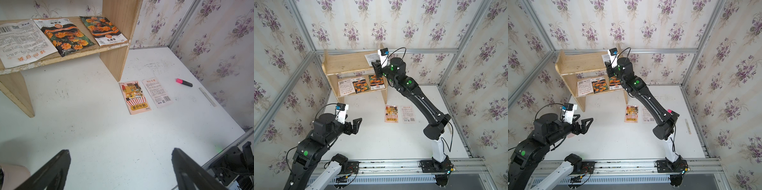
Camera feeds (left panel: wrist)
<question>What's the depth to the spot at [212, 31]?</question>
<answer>About 70.9cm</answer>
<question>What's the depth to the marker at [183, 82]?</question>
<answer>About 67.9cm</answer>
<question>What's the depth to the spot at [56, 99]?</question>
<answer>About 42.5cm</answer>
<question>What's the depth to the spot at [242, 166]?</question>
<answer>About 40.5cm</answer>
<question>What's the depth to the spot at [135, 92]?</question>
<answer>About 55.0cm</answer>
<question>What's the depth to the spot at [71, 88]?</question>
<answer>About 46.9cm</answer>
